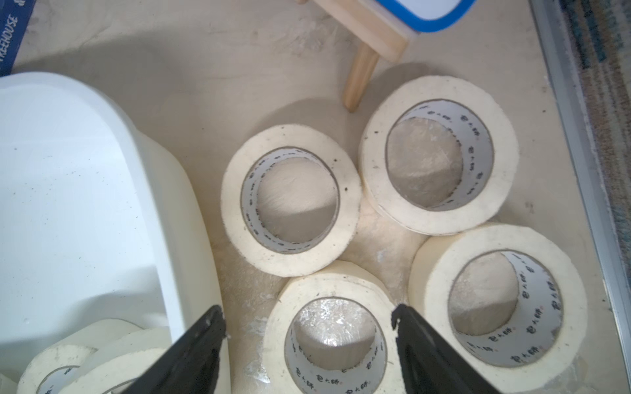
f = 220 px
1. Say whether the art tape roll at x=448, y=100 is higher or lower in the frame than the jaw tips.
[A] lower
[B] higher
[B] higher
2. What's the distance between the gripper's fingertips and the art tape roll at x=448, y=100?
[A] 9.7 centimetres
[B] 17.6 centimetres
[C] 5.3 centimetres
[B] 17.6 centimetres
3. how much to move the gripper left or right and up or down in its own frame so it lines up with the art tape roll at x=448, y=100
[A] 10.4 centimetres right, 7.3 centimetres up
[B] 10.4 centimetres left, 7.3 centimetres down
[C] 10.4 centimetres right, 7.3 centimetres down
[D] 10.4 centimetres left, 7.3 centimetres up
[A] 10.4 centimetres right, 7.3 centimetres up
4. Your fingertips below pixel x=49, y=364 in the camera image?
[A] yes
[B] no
[B] no
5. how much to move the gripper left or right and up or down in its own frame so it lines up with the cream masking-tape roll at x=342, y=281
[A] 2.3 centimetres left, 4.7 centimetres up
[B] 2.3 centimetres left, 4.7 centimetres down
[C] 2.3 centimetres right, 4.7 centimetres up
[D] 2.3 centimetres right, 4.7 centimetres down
[D] 2.3 centimetres right, 4.7 centimetres down
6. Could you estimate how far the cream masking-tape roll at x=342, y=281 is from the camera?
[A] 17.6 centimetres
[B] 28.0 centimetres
[A] 17.6 centimetres
